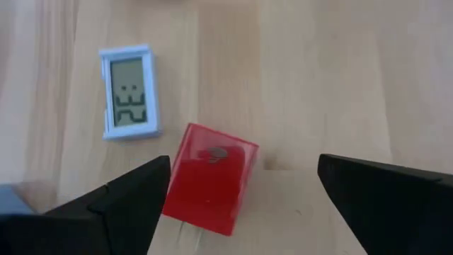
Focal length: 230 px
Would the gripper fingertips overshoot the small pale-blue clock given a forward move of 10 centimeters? Yes.
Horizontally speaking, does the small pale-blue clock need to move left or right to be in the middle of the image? right
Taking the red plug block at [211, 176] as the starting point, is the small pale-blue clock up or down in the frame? up
